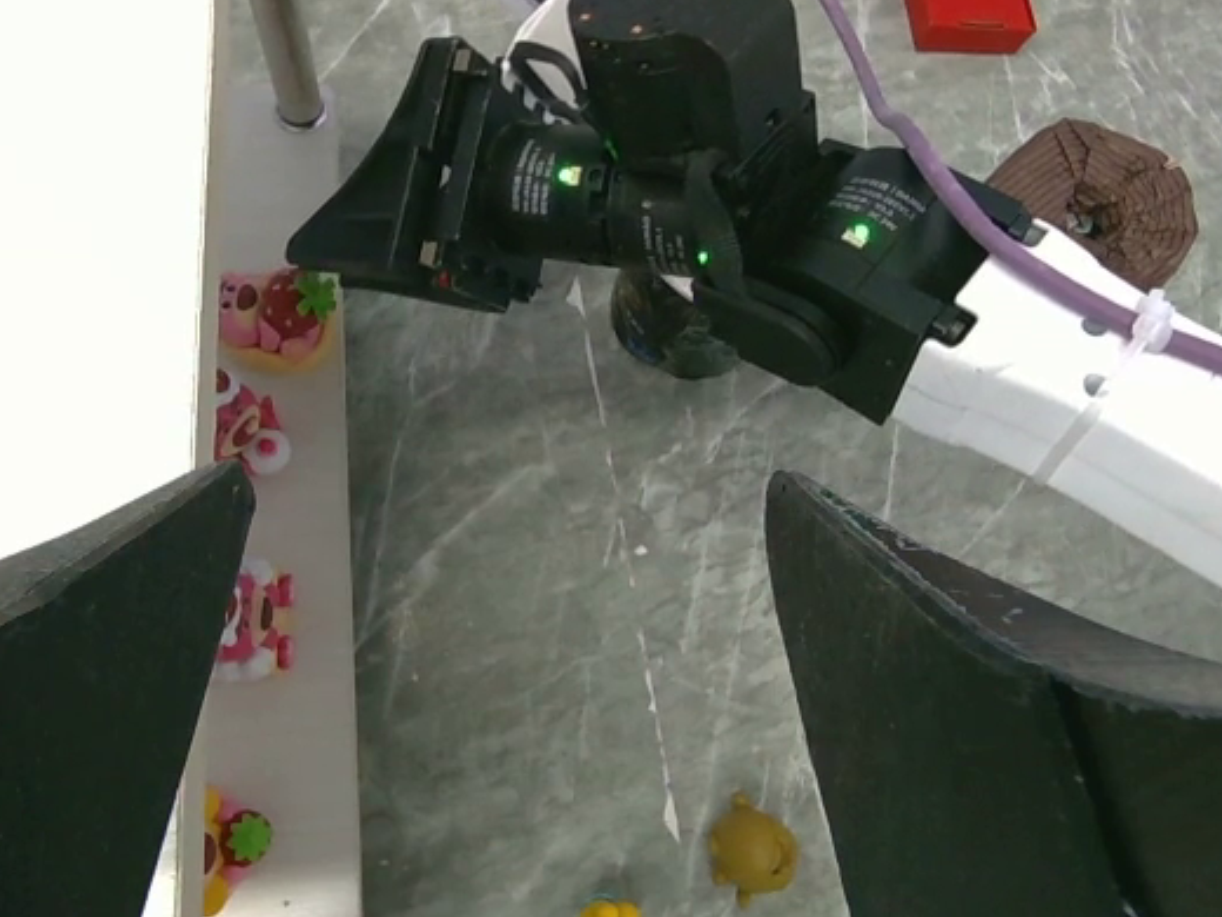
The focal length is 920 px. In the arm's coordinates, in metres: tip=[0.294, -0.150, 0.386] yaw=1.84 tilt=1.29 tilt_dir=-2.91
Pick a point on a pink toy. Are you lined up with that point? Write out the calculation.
Pink toy: pixel (247, 431)
Spot straight below the gripper: (440, 684)
Error right in the image ≈ -0.097 m
Error up in the image ≈ 0.100 m
Image right, in the arm's axes = (cos(yaw), sin(yaw)) = (cos(1.84), sin(1.84)) = (-0.266, 0.964)
Image up, in the arm's axes = (-sin(yaw), cos(yaw)) = (-0.964, -0.266)
Move = error right × image right + error up × image up = -0.097 × (-0.266, 0.964) + 0.100 × (-0.964, -0.266) = (-0.071, -0.120) m
New position = tip + move = (0.294, -0.150) + (-0.071, -0.120) = (0.223, -0.270) m
Length of the move = √((-0.071)² + (-0.120)²) = 0.139 m
Lined up (within 0.02 m)? 0.139 ≥ 0.02, so no
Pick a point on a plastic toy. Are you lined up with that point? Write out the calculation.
Plastic toy: pixel (755, 852)
Spot straight below the gripper: (440, 684)
Error right in the image ≈ 0.152 m
Error up in the image ≈ -0.078 m
Image right, in the arm's axes = (cos(yaw), sin(yaw)) = (cos(1.84), sin(1.84)) = (-0.266, 0.964)
Image up, in the arm's axes = (-sin(yaw), cos(yaw)) = (-0.964, -0.266)
Move = error right × image right + error up × image up = 0.152 × (-0.266, 0.964) + (-0.078) × (-0.964, -0.266) = (0.035, 0.167) m
New position = tip + move = (0.294, -0.150) + (0.035, 0.167) = (0.329, 0.017) m
Length of the move = √(0.035² + 0.167²) = 0.171 m
Lined up (within 0.02 m)? 0.171 ≥ 0.02, so no
